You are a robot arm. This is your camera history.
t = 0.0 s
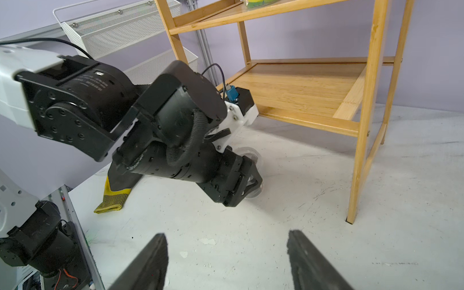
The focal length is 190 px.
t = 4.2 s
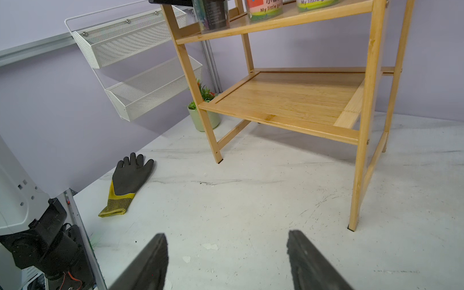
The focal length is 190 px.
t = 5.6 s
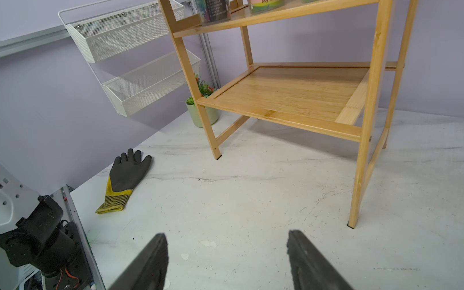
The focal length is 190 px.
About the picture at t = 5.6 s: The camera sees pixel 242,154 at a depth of 54.4 centimetres.
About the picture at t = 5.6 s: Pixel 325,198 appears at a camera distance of 38.9 centimetres.
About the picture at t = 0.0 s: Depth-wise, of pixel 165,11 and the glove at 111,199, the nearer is pixel 165,11.
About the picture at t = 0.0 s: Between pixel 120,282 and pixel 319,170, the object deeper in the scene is pixel 319,170.
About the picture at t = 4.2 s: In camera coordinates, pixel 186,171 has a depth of 56.8 centimetres.
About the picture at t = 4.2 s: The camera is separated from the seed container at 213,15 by 30.5 centimetres.
